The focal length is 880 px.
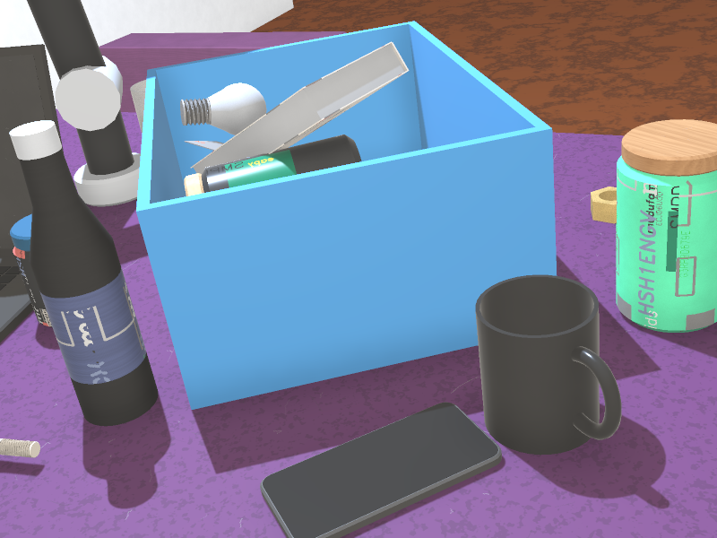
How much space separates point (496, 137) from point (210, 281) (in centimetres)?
23.1

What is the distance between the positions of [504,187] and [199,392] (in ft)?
0.912

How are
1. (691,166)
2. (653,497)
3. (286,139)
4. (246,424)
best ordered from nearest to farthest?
(653,497)
(691,166)
(246,424)
(286,139)

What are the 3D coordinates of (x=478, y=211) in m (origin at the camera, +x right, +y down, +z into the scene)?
(0.089, -0.043, 0.650)

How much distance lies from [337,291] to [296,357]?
0.207 feet

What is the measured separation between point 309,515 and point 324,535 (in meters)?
0.021

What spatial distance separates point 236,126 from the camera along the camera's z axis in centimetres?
84.6

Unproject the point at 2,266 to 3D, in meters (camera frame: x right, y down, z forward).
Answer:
(-0.378, -0.002, 0.929)

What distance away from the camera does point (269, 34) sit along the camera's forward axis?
213.0cm

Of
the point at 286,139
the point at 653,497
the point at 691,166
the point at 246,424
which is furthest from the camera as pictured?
the point at 286,139

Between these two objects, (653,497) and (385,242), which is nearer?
(653,497)

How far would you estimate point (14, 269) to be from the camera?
0.919 metres

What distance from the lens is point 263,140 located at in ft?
2.438

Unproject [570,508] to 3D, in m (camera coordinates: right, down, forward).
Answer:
(0.130, 0.147, 0.536)

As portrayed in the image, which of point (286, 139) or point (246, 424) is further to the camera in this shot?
point (286, 139)

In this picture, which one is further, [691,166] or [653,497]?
[691,166]

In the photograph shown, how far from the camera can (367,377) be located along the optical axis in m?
0.686

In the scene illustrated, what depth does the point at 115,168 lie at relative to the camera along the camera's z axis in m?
1.072

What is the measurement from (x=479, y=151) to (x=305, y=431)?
0.238 meters

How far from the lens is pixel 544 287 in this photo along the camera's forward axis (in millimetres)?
606

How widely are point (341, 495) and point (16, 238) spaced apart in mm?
403

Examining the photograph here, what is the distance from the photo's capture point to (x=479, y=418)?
0.624 m

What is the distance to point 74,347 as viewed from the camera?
0.642 meters
